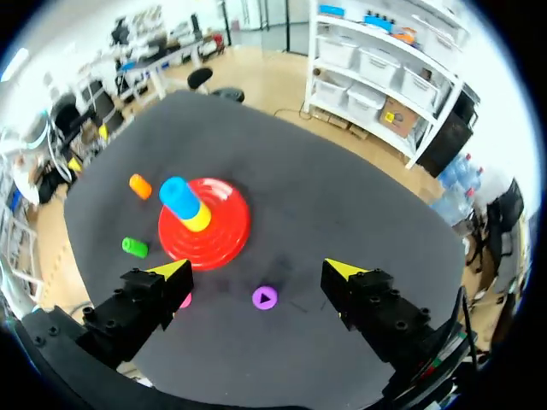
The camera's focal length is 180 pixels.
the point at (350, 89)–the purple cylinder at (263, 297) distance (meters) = 1.510
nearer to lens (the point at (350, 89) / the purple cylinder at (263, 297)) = purple cylinder at (263, 297)
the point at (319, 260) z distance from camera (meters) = 0.274
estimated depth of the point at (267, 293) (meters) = 0.211
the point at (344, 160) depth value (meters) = 0.363
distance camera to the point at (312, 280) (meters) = 0.259
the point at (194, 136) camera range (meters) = 0.426
